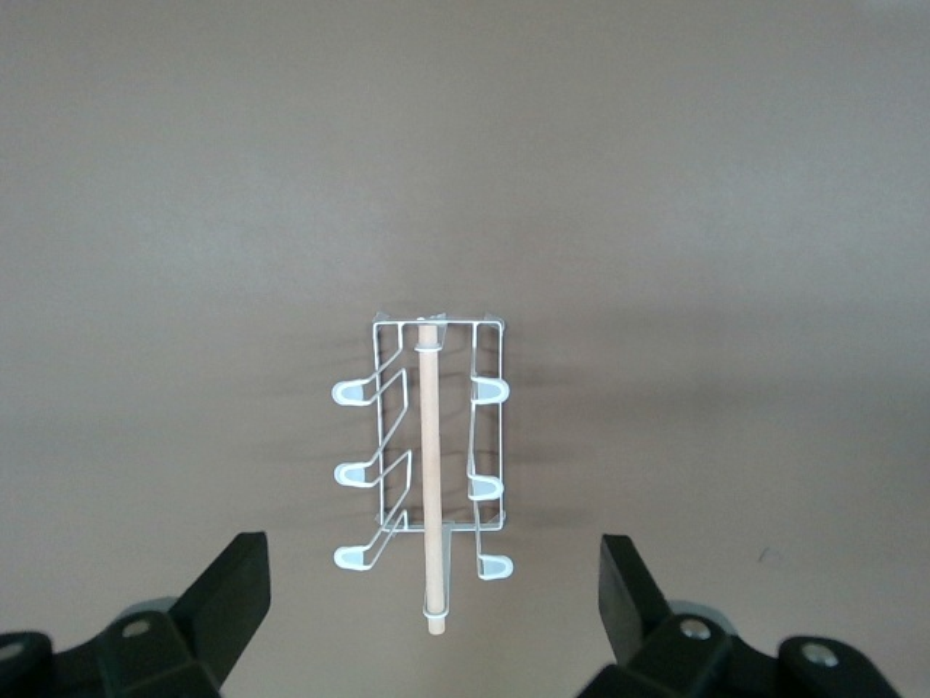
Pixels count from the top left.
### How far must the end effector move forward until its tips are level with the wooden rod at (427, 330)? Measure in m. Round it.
About 0.26 m.

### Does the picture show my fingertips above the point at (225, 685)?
Yes.

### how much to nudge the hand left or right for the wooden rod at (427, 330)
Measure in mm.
That's 21 mm to the left.

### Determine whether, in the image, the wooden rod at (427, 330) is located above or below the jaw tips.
The wooden rod at (427, 330) appears above the jaw tips in the image.

